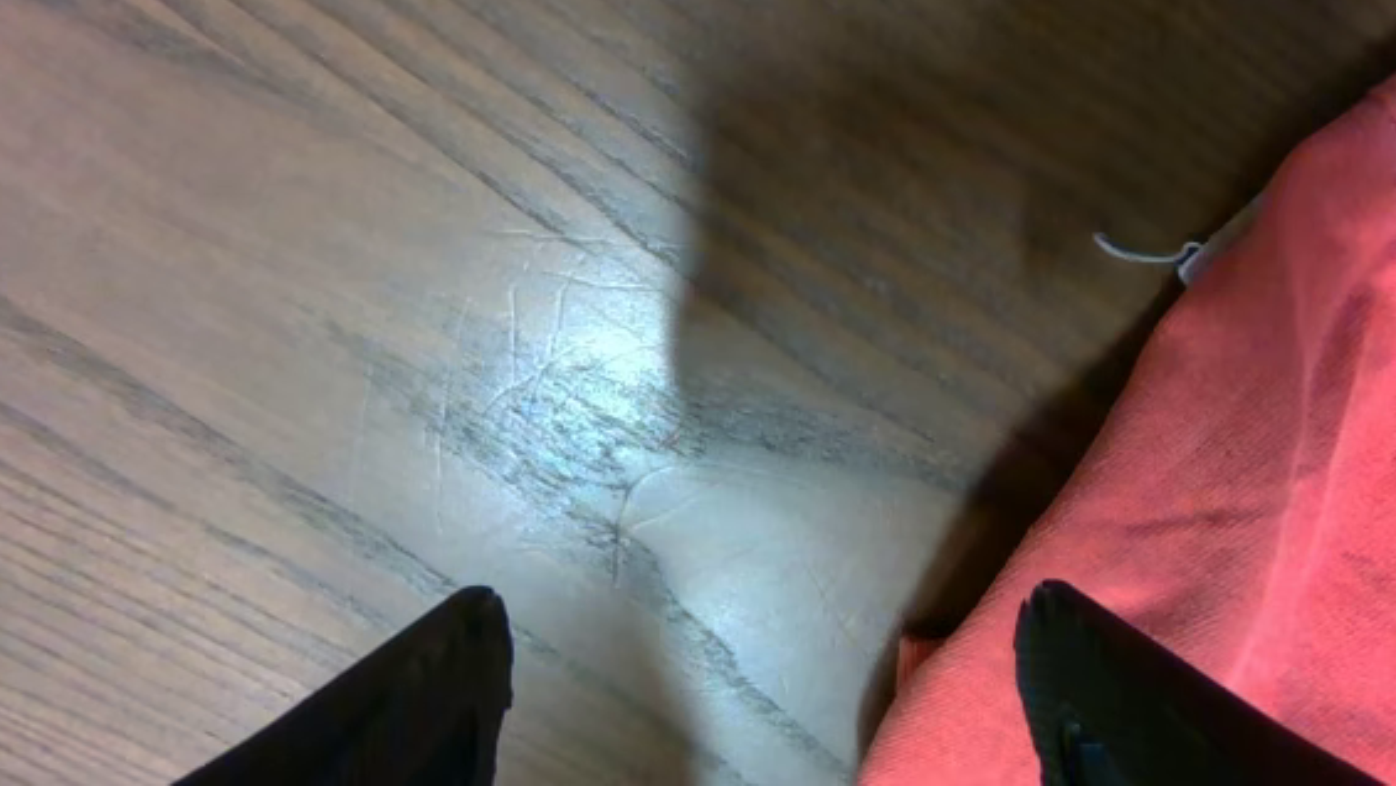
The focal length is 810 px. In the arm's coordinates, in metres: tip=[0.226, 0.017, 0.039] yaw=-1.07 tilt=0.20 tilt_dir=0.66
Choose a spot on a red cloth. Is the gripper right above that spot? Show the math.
Red cloth: pixel (1298, 515)
Where the gripper would land: (768, 454)
Gap right in the picture ≈ 0.089 m
Gap up in the picture ≈ -0.004 m
Picture right, in the arm's axes = (cos(yaw), sin(yaw)) = (cos(-1.07), sin(-1.07)) = (0.480, -0.877)
Picture up, in the arm's axes = (-sin(yaw), cos(yaw)) = (0.877, 0.480)
Move = gap right × picture right + gap up × picture up = 0.089 × (0.480, -0.877) + (-0.004) × (0.877, 0.480) = (0.039, -0.080) m
Goal = tip + move = (0.226, 0.017) + (0.039, -0.080) = (0.265, -0.063) m
Distance to move = √(0.039² + (-0.080)²) = 0.089 m
Lined up (within 0.02 m)? 0.089 ≥ 0.02, so no
